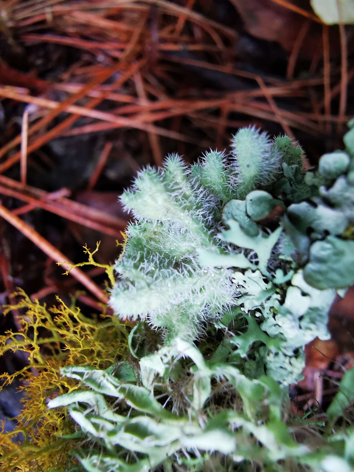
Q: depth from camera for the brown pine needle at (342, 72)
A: Depth: 11.6 centimeters.
